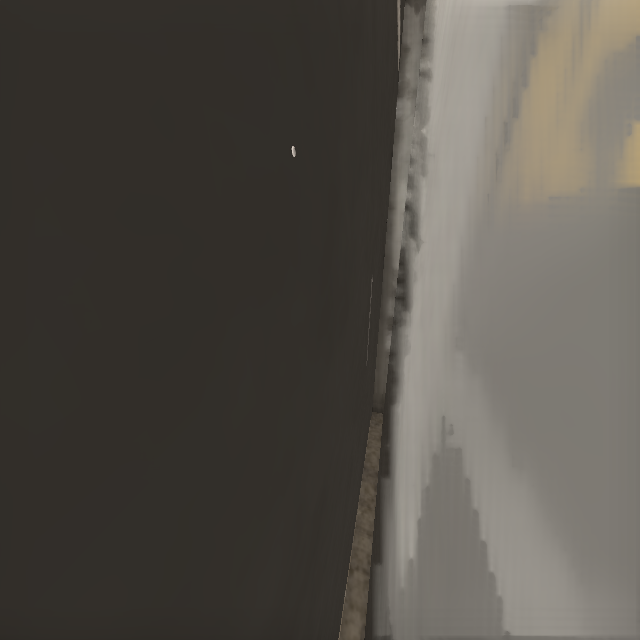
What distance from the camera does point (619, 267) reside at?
1.24 inches

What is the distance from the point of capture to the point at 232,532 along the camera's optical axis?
0.161m

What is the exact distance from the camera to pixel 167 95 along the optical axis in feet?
0.295

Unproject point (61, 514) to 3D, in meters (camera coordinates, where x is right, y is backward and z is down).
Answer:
(-0.080, -0.071, 0.060)

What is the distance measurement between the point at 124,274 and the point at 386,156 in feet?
4.506

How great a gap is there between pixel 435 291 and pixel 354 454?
1.031 m

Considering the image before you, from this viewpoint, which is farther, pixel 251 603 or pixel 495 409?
pixel 251 603

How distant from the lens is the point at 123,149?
78 mm

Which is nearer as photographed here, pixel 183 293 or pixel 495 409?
pixel 495 409

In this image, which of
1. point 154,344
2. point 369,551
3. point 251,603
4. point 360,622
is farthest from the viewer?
point 369,551

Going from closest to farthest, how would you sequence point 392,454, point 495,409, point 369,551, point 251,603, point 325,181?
1. point 495,409
2. point 251,603
3. point 325,181
4. point 392,454
5. point 369,551

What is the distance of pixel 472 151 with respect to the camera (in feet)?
0.350

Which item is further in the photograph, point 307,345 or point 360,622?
point 360,622

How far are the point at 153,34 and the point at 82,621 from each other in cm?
20.8

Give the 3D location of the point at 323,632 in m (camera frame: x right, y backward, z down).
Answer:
(0.009, -0.619, 0.840)

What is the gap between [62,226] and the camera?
0.065 m

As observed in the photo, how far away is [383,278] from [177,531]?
2018 millimetres

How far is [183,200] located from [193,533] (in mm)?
170

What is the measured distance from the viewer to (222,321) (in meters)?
0.132

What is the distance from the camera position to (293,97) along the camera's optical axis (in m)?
0.186

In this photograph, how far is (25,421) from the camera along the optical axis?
0.062 m

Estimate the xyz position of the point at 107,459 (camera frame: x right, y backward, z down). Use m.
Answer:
(-0.075, -0.082, 0.050)

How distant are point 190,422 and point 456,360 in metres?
0.130
